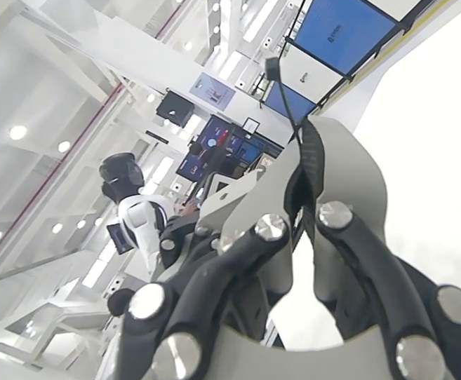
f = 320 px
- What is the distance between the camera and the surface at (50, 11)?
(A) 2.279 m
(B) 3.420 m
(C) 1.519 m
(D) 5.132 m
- B
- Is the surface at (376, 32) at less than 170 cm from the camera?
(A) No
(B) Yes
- A
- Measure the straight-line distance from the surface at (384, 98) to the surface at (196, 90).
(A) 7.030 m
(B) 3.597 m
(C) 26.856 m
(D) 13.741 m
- B
